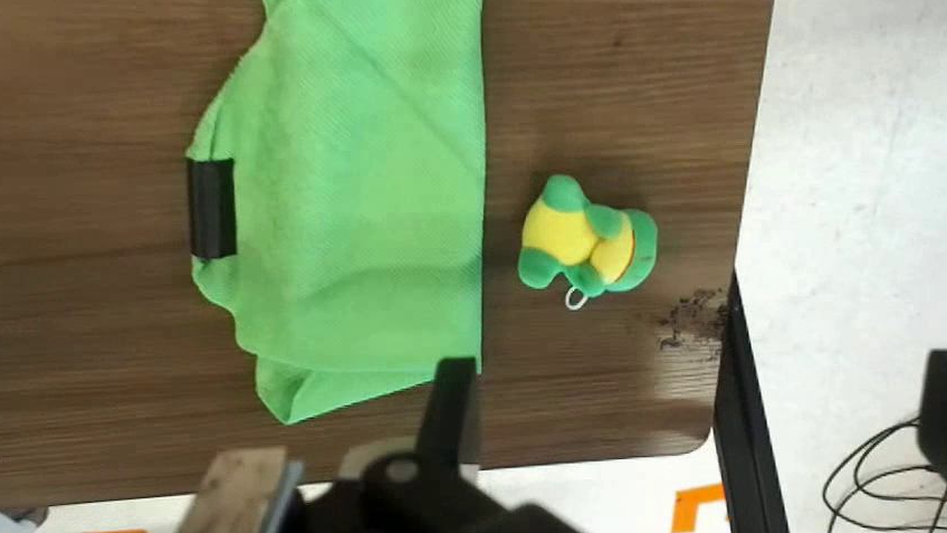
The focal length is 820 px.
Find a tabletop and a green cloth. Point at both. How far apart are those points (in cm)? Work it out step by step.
Tabletop: pixel (631, 35), depth ≈ 35.6 cm
Green cloth: pixel (363, 180), depth ≈ 35.8 cm
Gap in the image plane ≈ 13.3 cm
Depth gap = 35.8 - 35.6 = 0.2 cm
Total distance = √(gap in the image plane² + depth gap²) = √(13.3² + 0.2²) = 13.3 cm
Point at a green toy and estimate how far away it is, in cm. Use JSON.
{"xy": [590, 238], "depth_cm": 37.9}
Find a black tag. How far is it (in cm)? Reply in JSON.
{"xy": [210, 208], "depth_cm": 36.6}
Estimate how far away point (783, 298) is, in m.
1.368
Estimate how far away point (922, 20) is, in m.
1.134
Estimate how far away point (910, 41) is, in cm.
115.1
